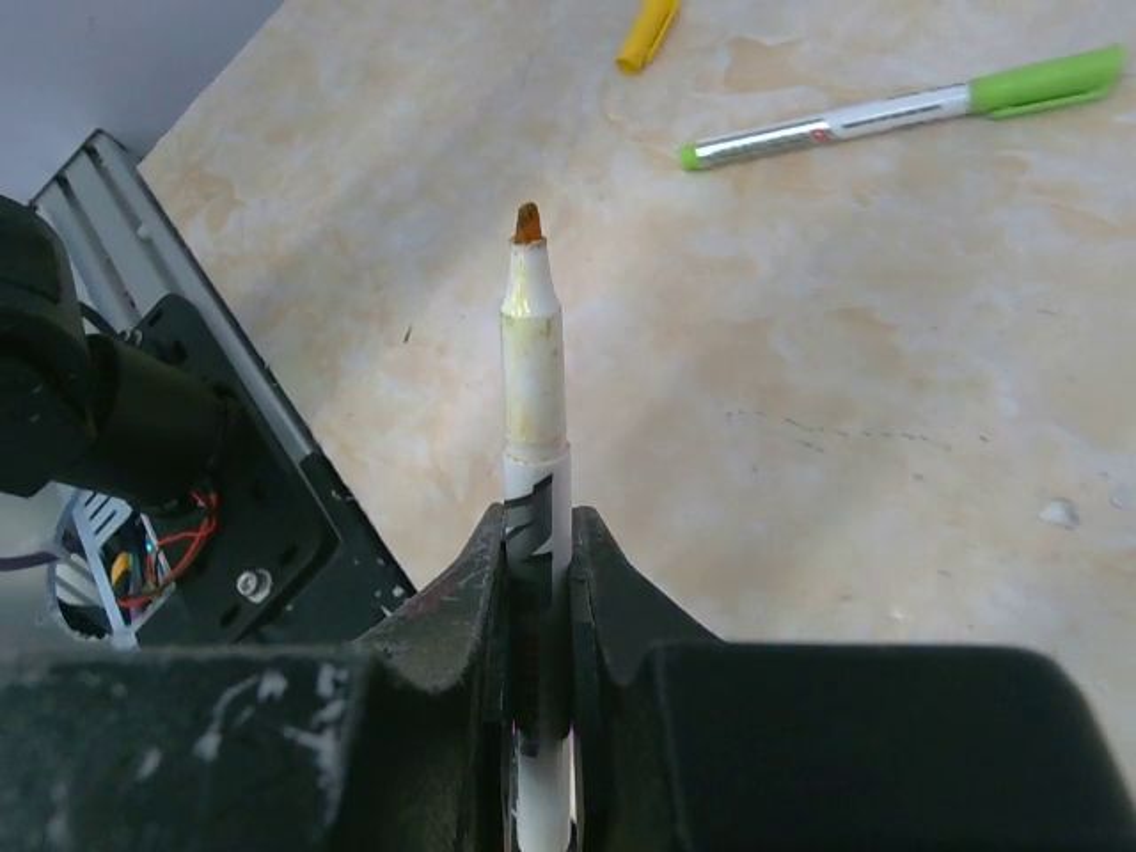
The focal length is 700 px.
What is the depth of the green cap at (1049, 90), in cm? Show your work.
Physical span ~ 1.4 cm
Edges: (1043, 63), (1053, 106)
Apparent span = sqrt((1053 - 1043)**2 + (106 - 63)**2) = 44 px
Distance from the camera = focal length * physical span / apparent span = 700 * 1.4 / 44 = 22.3 cm
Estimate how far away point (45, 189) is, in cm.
49.2
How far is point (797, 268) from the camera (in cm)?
24.4
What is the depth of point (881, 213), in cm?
23.8
